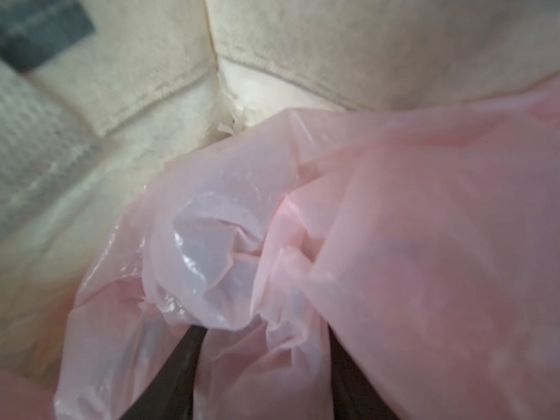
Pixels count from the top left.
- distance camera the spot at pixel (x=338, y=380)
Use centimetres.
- Looks like 6.9 centimetres.
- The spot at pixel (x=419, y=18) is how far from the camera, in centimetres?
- 5.8 centimetres.
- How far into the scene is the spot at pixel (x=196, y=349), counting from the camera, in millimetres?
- 77 millimetres from the camera.
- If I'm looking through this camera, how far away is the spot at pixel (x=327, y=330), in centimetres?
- The spot at pixel (x=327, y=330) sits about 8.7 centimetres away.
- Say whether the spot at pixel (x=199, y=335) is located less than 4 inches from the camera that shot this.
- Yes
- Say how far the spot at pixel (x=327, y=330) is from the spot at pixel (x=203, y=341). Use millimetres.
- That's roughly 45 millimetres.
